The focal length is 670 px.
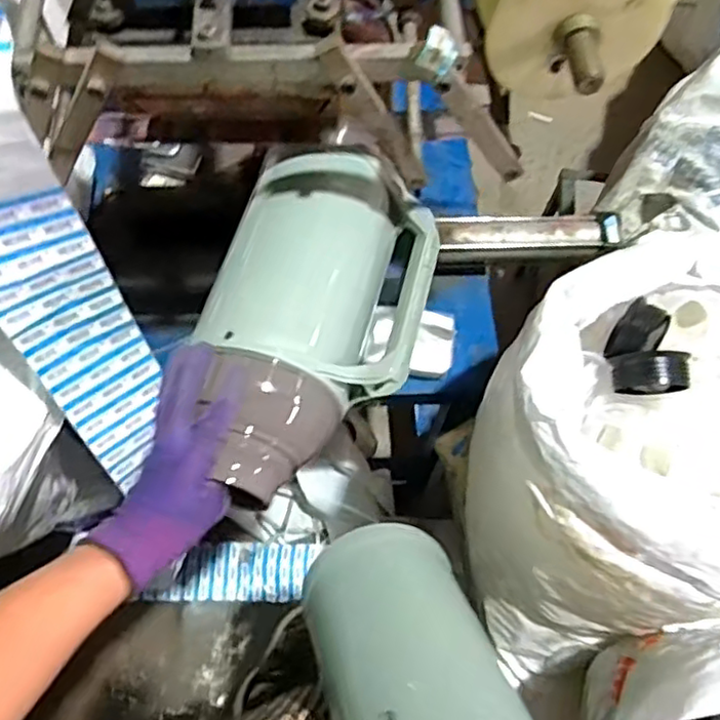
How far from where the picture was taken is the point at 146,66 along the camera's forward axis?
502 mm

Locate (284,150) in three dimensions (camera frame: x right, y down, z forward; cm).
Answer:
(-7.9, -21.9, 70.1)

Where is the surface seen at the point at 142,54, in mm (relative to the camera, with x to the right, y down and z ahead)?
(-159, -223, 491)

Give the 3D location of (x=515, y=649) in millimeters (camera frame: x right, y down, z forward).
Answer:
(190, 355, 824)

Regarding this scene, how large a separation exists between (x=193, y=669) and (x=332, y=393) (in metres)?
0.907

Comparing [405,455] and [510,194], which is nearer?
[405,455]

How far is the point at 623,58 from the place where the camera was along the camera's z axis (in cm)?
188.7

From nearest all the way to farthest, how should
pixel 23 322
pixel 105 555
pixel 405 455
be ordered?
pixel 105 555, pixel 23 322, pixel 405 455

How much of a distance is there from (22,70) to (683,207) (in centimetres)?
74.7

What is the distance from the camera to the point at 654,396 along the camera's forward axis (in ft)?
2.180

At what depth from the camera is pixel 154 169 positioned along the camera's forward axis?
106.4 centimetres

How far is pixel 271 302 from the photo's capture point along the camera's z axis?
631 millimetres

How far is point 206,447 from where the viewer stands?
0.537 metres

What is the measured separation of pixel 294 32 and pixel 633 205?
0.605 metres

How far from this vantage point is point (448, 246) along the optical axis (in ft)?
3.086

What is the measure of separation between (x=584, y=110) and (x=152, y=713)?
1.853 metres

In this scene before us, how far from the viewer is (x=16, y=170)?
526 mm

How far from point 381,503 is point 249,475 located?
796mm

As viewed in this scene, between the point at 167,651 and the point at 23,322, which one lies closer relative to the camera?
the point at 23,322

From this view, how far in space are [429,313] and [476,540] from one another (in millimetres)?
303

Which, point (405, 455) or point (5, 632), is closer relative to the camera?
point (5, 632)

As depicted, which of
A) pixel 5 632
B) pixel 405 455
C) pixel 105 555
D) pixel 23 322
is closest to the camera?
pixel 5 632

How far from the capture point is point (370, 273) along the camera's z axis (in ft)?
2.195
